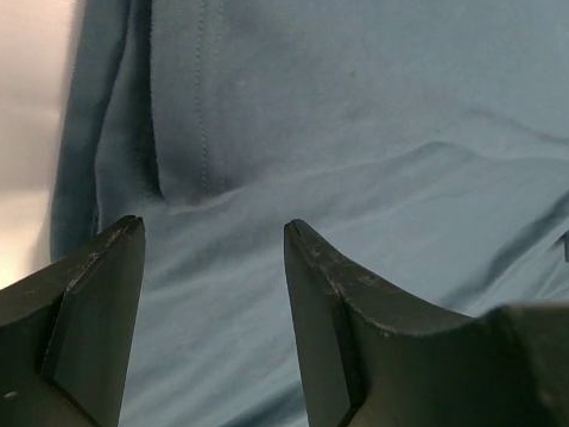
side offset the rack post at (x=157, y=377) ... Rack post not found
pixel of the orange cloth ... No orange cloth visible
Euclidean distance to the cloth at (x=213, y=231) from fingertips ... 36 mm
